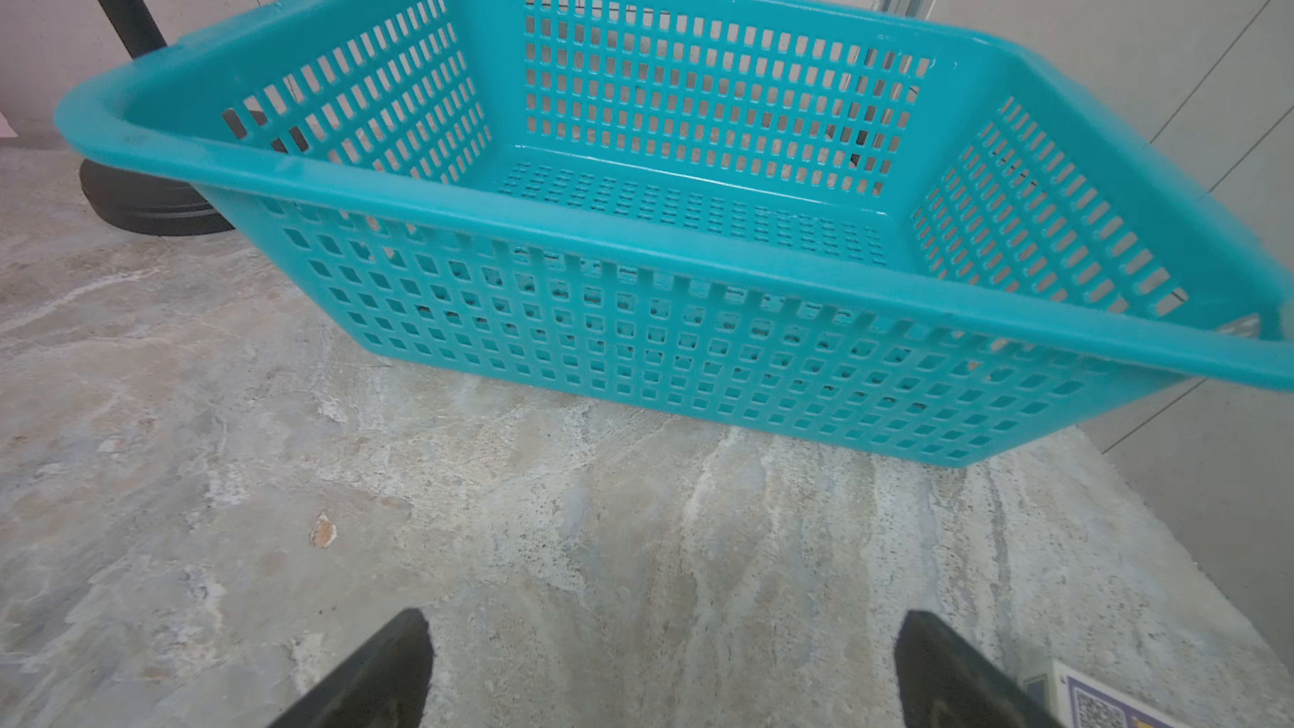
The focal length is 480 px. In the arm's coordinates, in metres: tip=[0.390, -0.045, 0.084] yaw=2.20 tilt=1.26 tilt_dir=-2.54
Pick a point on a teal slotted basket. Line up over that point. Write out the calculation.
Teal slotted basket: pixel (799, 218)
Where the gripper would land: (645, 710)
Gap right in the picture ≈ 0.096 m
Gap up in the picture ≈ 0.268 m
Picture right, in the arm's axes = (cos(yaw), sin(yaw)) = (cos(2.20), sin(2.20)) = (-0.589, 0.808)
Picture up, in the arm's axes = (-sin(yaw), cos(yaw)) = (-0.808, -0.589)
Move = gap right × picture right + gap up × picture up = 0.096 × (-0.589, 0.808) + 0.268 × (-0.808, -0.589) = (-0.273, -0.080) m
Target = tip + move = (0.390, -0.045) + (-0.273, -0.080) = (0.117, -0.125) m
Distance to move = √((-0.273)² + (-0.080)²) = 0.284 m
Already lined up (within 0.02 m)? 0.284 ≥ 0.02, so no
